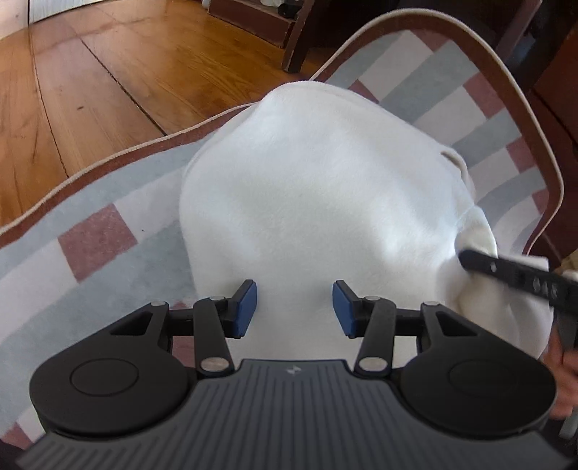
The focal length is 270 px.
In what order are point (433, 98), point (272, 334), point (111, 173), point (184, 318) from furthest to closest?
point (433, 98) > point (111, 173) > point (272, 334) > point (184, 318)

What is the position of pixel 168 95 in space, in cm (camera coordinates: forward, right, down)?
(34.0, -18.8, -18.9)

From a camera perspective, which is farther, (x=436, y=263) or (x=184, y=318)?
(x=436, y=263)

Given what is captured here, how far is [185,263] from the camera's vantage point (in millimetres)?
228

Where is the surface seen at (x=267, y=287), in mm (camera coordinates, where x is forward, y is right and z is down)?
(156, -16, 39)

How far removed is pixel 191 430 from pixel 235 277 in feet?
0.387

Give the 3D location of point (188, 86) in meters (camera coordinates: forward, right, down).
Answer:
(0.366, -0.167, -0.215)

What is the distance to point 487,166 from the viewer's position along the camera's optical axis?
37.1 cm

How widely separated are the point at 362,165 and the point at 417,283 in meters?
0.100

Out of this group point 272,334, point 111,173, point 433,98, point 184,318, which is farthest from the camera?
point 433,98

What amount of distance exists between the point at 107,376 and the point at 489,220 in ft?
1.842

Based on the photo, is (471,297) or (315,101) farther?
(315,101)

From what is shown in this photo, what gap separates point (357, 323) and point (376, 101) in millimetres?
417

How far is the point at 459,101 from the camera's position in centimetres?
32.9

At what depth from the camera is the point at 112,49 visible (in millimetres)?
372

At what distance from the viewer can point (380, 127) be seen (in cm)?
23.6

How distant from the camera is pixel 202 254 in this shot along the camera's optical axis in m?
0.157

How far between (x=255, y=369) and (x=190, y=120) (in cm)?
34.3

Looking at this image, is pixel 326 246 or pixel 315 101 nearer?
pixel 326 246

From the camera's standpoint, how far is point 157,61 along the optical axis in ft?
1.263

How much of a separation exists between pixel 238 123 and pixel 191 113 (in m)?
0.157

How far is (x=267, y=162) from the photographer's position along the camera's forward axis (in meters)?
0.197

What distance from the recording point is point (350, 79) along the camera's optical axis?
1.361 feet
